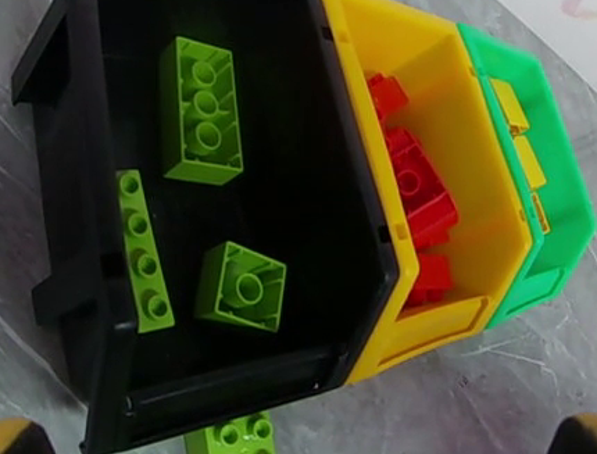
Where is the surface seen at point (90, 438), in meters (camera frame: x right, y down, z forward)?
(-0.066, 0.069, 0.170)

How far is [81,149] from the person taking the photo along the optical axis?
15.7 centimetres

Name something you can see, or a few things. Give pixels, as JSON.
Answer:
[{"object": "black rectangular plastic bin", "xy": [67, 153]}]

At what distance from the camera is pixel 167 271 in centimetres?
24.6

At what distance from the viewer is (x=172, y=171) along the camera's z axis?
24.8 centimetres

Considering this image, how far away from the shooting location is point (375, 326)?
23.7cm

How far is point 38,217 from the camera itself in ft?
0.711

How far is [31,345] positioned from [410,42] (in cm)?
25.2

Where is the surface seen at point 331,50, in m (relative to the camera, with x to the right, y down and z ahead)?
(0.014, -0.074, 0.239)

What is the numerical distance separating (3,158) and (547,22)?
642 millimetres

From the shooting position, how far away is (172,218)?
10.04 inches

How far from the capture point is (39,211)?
0.714 feet

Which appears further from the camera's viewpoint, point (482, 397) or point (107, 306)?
point (482, 397)

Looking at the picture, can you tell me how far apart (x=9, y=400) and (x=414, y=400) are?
0.223m

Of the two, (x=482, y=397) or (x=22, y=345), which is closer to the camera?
(x=22, y=345)

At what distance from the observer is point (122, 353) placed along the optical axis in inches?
6.03

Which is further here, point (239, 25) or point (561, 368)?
point (561, 368)

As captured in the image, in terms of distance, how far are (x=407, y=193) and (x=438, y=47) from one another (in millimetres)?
96
